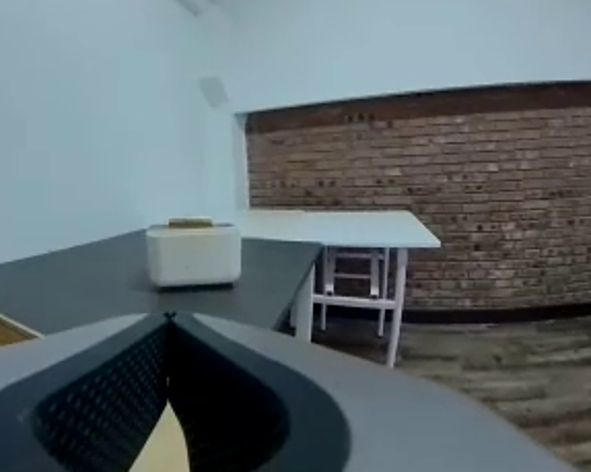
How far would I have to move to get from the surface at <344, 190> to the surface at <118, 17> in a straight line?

1537 millimeters.

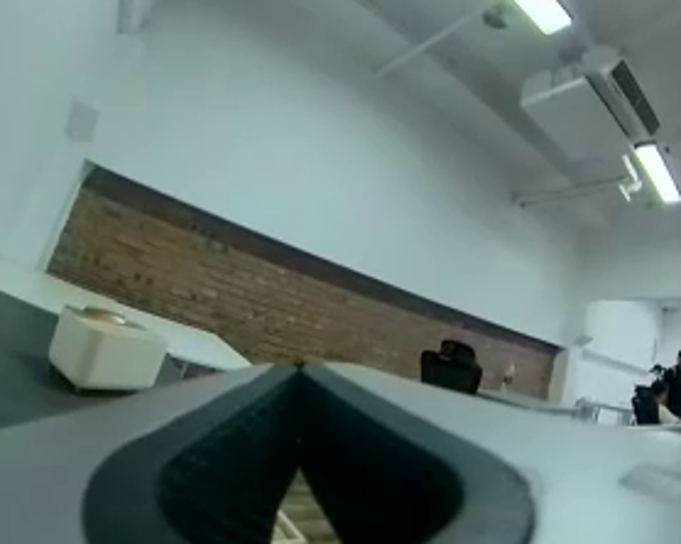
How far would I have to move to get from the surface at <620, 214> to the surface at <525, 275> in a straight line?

1781 millimeters.

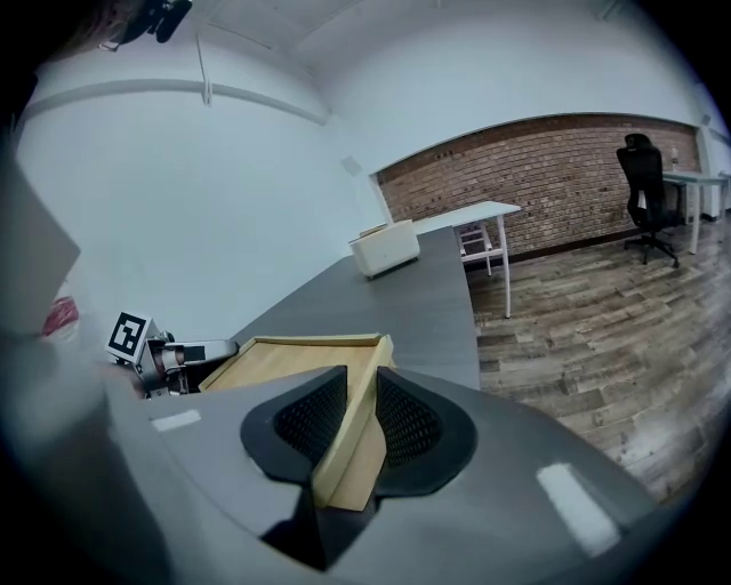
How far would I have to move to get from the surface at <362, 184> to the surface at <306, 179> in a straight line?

706 millimeters.

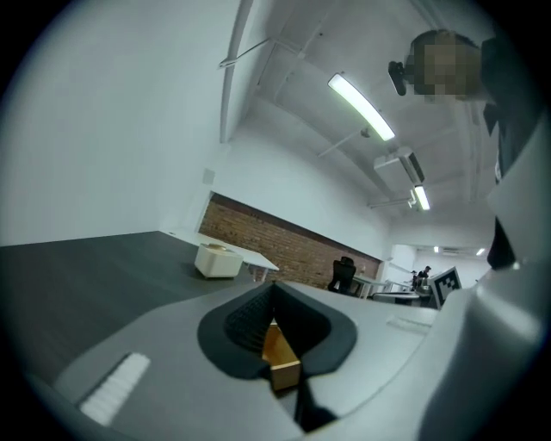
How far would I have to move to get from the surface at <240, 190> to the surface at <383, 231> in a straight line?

4227 millimeters.

